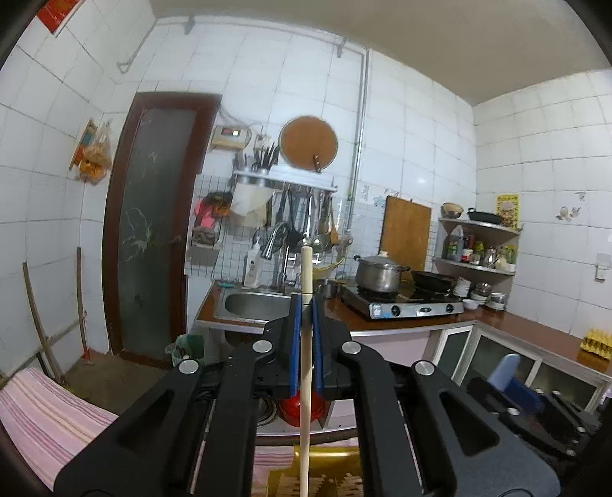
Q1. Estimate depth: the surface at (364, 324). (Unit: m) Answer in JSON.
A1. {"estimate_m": 0.979}

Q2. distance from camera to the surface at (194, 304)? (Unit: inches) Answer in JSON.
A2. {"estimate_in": 50.9}

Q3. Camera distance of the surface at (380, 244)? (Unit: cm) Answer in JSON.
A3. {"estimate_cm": 154.6}

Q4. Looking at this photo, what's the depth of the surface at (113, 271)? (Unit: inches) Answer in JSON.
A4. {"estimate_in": 45.6}

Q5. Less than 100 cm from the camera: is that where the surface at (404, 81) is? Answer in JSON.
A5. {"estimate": false}

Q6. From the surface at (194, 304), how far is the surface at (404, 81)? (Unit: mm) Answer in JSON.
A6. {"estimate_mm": 2332}

